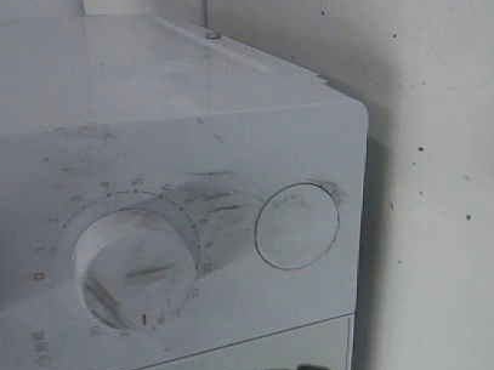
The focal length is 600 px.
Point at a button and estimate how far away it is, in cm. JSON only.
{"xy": [297, 226], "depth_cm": 23.1}
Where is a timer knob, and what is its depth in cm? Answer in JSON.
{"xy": [135, 265], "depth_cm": 19.2}
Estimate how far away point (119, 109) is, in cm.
20.2
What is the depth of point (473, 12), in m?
0.188
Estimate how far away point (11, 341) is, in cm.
20.1
